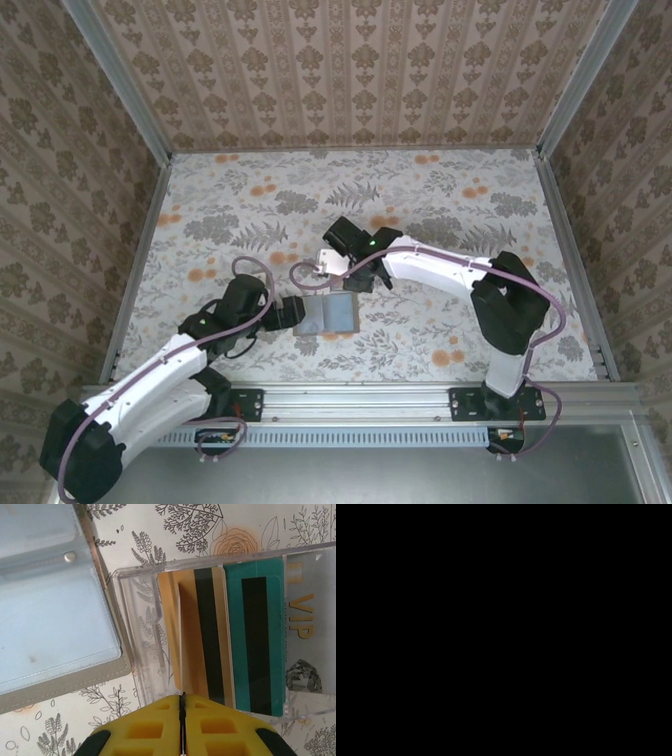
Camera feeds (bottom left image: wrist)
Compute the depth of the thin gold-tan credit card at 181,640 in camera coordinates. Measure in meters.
0.120 m
